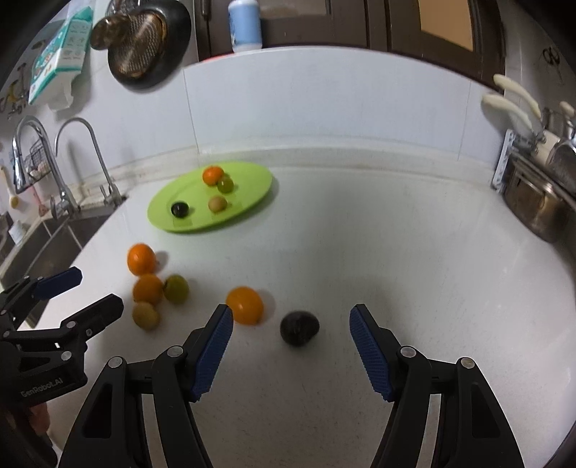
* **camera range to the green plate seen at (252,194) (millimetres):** 327
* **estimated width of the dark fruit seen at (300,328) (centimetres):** 3.1
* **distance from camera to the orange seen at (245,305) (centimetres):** 17.3
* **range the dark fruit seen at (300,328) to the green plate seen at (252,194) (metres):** 0.230
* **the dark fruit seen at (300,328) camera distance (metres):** 0.157
